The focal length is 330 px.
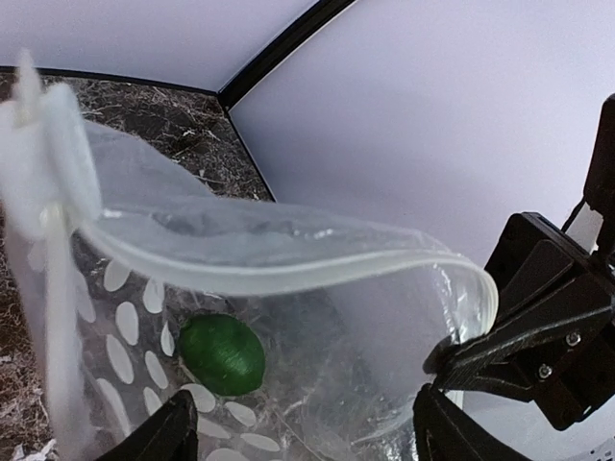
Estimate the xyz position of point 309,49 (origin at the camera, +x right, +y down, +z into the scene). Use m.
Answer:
(0.020, -0.333, 0.541)

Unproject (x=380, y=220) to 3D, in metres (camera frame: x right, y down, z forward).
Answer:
(0.133, -0.019, 0.532)

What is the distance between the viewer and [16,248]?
7.87 inches

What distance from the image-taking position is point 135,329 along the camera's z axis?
0.26 metres

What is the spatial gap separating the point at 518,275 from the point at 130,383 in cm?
28.1

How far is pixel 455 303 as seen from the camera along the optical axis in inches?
3.73

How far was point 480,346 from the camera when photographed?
0.09 m

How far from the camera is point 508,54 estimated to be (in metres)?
0.39

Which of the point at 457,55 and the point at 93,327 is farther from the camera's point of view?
the point at 457,55

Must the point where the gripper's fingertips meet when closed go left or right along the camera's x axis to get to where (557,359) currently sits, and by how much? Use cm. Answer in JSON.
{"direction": "right", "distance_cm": 10.7}

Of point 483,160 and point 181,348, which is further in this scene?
point 483,160

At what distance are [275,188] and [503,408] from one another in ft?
1.98

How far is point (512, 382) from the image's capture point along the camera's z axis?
109mm

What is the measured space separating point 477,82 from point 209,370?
20.61 inches

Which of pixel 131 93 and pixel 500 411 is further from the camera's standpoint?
pixel 500 411

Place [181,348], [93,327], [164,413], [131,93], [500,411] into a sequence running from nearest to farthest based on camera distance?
[164,413], [93,327], [181,348], [131,93], [500,411]

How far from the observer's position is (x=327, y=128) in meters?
0.55

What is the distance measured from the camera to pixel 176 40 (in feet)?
1.35

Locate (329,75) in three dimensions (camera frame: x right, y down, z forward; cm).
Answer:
(5.3, -27.4, 53.3)

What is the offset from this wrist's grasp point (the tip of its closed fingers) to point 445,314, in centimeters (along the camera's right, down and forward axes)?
(4.5, -2.7, 0.5)

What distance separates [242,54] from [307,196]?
0.942 ft

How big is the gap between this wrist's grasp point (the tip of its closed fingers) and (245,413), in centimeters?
25.0

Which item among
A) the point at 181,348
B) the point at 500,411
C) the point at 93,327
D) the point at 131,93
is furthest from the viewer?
the point at 500,411

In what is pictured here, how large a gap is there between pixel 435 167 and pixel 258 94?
0.36m

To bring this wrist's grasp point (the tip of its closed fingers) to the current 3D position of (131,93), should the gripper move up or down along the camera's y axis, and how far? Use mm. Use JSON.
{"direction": "up", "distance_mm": 244}

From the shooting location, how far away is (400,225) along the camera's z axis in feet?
1.70

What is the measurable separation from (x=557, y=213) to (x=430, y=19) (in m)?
0.37
